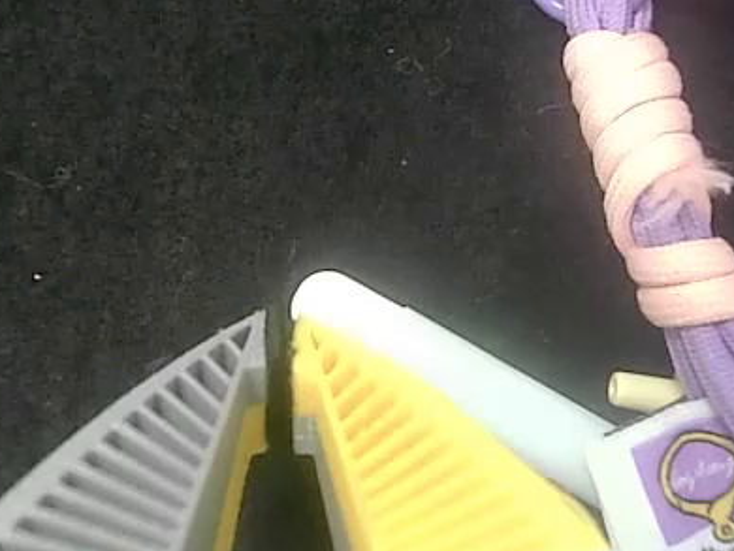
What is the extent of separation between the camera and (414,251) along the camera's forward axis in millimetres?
138

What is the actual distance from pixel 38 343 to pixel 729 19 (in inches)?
4.86

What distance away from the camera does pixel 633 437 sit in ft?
0.419

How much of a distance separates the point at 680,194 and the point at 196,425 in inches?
2.90

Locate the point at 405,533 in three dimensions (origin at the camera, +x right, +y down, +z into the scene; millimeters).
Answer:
(4, 26, 90)

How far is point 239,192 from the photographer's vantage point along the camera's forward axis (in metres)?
0.138

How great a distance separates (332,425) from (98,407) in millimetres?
50

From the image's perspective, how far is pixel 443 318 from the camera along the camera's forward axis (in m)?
0.139

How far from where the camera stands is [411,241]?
13.8cm

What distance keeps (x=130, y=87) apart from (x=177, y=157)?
14 mm

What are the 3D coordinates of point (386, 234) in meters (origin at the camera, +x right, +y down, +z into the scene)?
(0.003, -0.007, 0.138)

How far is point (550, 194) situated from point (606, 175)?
0.040 feet

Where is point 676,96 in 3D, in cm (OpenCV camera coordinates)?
(4.6, -2.6, 12.5)

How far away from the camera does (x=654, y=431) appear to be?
12.7 centimetres

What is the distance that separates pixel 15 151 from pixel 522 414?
0.090 meters

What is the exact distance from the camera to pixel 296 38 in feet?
0.449

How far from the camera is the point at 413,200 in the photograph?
138 mm

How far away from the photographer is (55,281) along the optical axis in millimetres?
138
